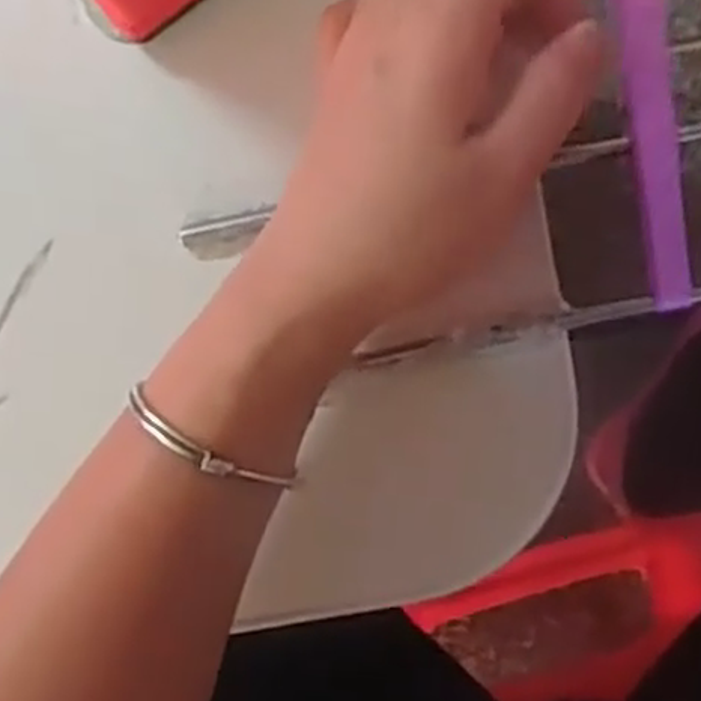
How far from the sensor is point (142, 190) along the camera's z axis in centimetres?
36.6

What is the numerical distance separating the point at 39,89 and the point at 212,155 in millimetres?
60

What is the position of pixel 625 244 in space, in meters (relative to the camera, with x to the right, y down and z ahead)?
(0.271, -0.103, 1.067)

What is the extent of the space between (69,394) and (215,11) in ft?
0.429

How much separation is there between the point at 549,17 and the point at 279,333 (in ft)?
0.391

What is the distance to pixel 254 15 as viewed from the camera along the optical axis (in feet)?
1.191

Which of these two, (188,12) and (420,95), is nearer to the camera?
(420,95)

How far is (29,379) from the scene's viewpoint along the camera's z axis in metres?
0.371

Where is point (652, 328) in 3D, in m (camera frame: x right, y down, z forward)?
(0.296, -0.021, 1.050)

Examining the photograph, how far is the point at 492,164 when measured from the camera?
28.5 cm

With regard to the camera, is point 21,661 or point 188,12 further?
point 188,12

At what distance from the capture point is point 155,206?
14.37 inches

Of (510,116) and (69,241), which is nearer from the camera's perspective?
(510,116)

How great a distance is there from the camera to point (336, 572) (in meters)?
0.345

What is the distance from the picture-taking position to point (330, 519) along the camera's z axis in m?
0.347

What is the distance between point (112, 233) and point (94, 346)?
0.037 meters

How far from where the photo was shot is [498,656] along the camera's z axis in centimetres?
104.5

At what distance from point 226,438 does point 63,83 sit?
0.150 m

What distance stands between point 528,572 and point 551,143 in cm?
63.9

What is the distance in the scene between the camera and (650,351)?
1047 mm

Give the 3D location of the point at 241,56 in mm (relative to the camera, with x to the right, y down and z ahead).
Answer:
(-33, -91, 364)
